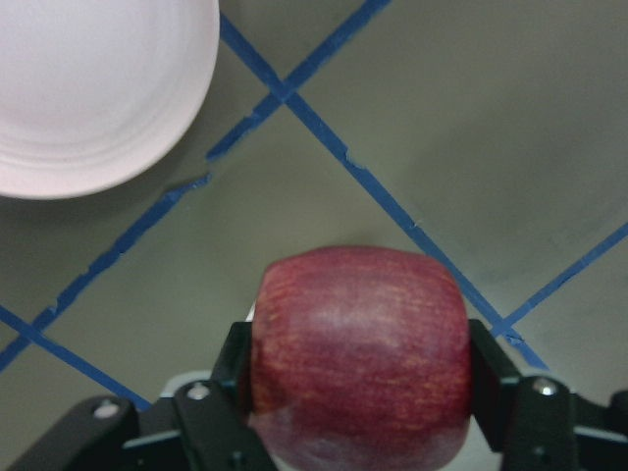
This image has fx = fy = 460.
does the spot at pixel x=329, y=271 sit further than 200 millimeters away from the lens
No
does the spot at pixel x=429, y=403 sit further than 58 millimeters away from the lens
Yes
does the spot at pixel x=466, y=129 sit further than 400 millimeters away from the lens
No
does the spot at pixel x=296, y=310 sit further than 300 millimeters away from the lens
No
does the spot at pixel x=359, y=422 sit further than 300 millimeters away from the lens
No
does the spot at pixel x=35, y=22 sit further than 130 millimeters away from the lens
Yes
